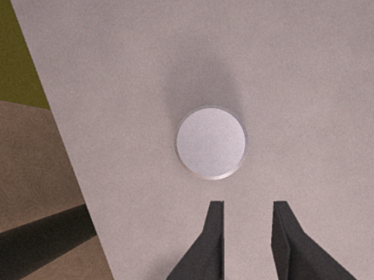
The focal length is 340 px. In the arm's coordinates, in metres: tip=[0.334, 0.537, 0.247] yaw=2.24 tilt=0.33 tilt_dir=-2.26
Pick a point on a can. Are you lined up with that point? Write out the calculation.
Can: pixel (211, 142)
Spot straight below the gripper: (247, 172)
Error right in the image ≈ -0.040 m
Error up in the image ≈ 0.036 m
Image right, in the arm's axes = (cos(yaw), sin(yaw)) = (cos(2.24), sin(2.24)) = (-0.620, 0.784)
Image up, in the arm's axes = (-sin(yaw), cos(yaw)) = (-0.784, -0.620)
Move = error right * image right + error up * image up = -0.040 * (-0.620, 0.784) + 0.036 * (-0.784, -0.620) = (-0.003, -0.054) m
New position = tip + move = (0.334, 0.537) + (-0.003, -0.054) = (0.331, 0.483) m
Length of the move = sqrt((-0.003)^2 + (-0.054)^2) = 0.054 m
Lined up (within 0.02 m)? 0.054 >= 0.02, so no
